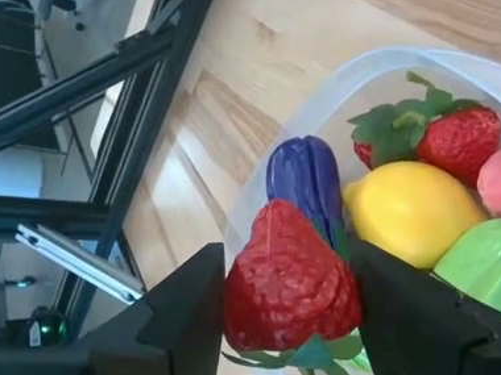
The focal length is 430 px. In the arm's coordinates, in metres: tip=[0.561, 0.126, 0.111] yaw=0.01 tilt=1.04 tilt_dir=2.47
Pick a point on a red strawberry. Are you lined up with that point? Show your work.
Red strawberry: at (284, 279)
Where the gripper would land if it went straight down: (288, 257)
Offset right in the picture ~ 0.009 m
Offset up in the picture ~ -0.006 m
Picture right, in the arm's axes = (cos(yaw), sin(yaw)) = (cos(0.01), sin(0.01)) = (1.000, 0.010)
Picture up, in the arm's axes = (-sin(yaw), cos(yaw)) = (-0.010, 1.000)
Move = offset right * picture right + offset up * picture up = 0.009 * (1.000, 0.010) + (-0.006) * (-0.010, 1.000) = (0.009, -0.006) m
Target = tip + move = (0.561, 0.126) + (0.009, -0.006) = (0.570, 0.120) m
Length of the move = sqrt(0.009**2 + (-0.006)**2) = 0.011 m
Lined up (within 0.02 m)? 0.011 < 0.02, so yes
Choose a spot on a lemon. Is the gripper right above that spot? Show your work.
Lemon: at (413, 212)
Where the gripper would land if it went straight down: (288, 257)
Offset right in the picture ~ -0.008 m (measured parallel to the ground, though from here the point appears right of the landing spot)
Offset up in the picture ~ 0.019 m
Picture right, in the arm's axes = (cos(yaw), sin(yaw)) = (cos(0.01), sin(0.01)) = (1.000, 0.010)
Picture up, in the arm's axes = (-sin(yaw), cos(yaw)) = (-0.010, 1.000)
Move = offset right * picture right + offset up * picture up = -0.008 * (1.000, 0.010) + 0.019 * (-0.010, 1.000) = (-0.008, 0.019) m
Target = tip + move = (0.561, 0.126) + (-0.008, 0.019) = (0.553, 0.145) m
Length of the move = sqrt((-0.008)**2 + 0.019**2) = 0.021 m
Lined up (within 0.02 m)? 0.021 >= 0.02, so no
